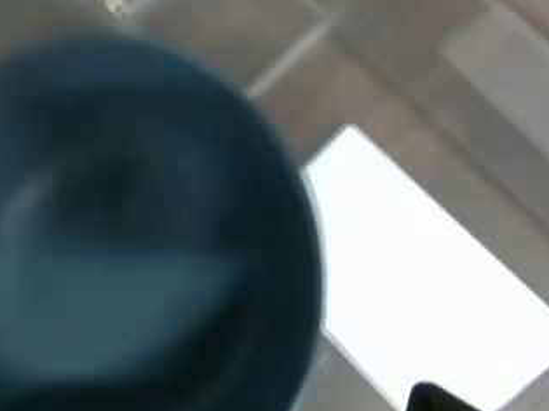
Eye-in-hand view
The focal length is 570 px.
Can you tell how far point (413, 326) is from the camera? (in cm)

25.0 cm

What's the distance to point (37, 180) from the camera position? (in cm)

21.7 cm

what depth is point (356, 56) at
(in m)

0.263 m

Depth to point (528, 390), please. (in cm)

24.6 cm

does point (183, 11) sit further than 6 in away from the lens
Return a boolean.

True

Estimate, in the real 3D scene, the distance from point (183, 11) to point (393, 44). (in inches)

3.8 in

